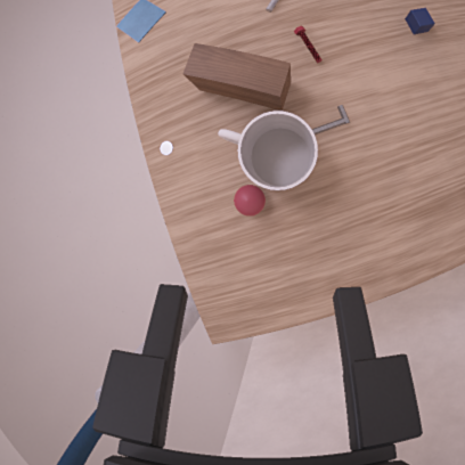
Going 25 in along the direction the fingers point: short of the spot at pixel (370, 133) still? no
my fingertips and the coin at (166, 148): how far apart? 13.7 in
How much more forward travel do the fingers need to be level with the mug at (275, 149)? 11.2 in
